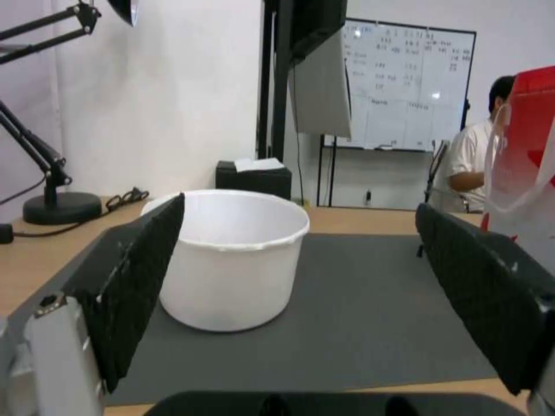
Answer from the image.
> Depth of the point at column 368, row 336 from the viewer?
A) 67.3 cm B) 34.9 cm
B
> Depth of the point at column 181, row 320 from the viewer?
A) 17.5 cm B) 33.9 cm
B
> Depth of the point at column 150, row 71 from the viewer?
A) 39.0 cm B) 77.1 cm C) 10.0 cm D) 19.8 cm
B
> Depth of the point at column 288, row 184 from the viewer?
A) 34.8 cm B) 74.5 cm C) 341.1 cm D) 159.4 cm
B
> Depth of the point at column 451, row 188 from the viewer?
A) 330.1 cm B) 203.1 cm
B
